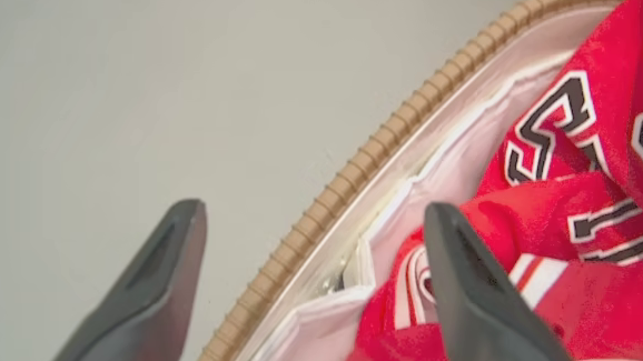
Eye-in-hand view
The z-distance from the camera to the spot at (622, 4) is 0.228m.
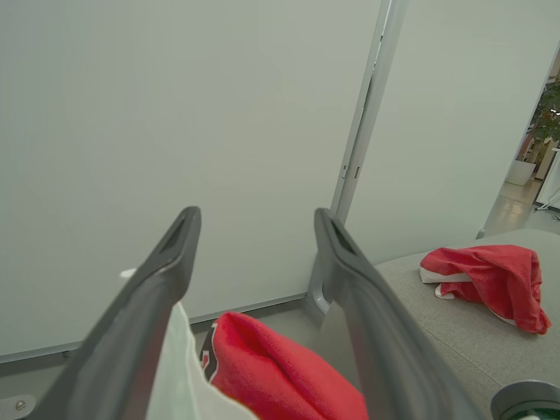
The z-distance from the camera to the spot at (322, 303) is 0.871m.
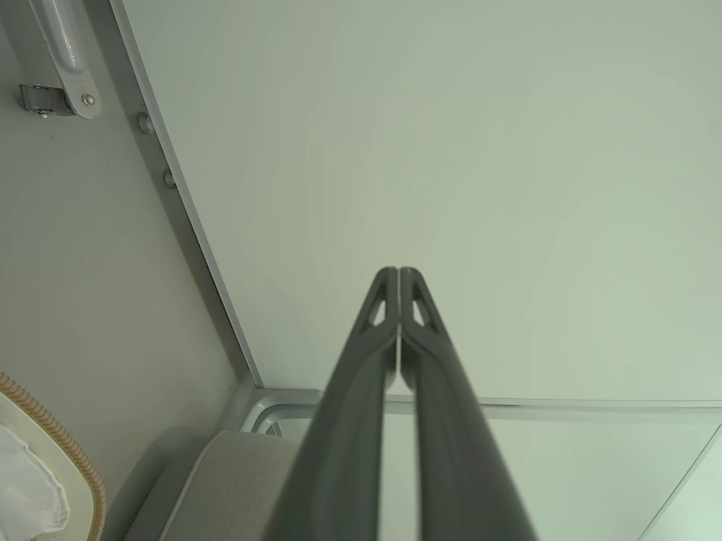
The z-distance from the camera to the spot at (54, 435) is 0.360m.
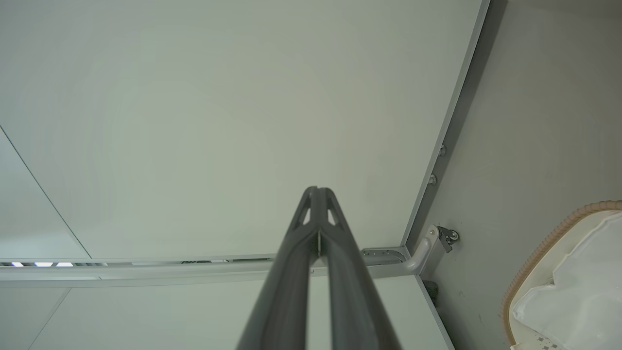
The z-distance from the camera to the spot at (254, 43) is 0.500m.
